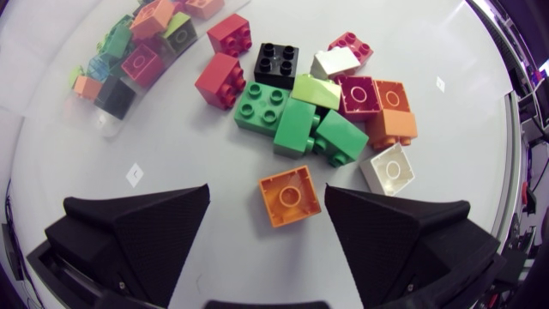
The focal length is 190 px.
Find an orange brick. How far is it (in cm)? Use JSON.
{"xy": [286, 188], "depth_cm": 11.7}
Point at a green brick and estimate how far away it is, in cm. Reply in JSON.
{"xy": [340, 140], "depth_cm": 11.3}
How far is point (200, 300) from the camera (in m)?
0.115
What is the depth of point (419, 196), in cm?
13.0
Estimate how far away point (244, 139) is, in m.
0.147
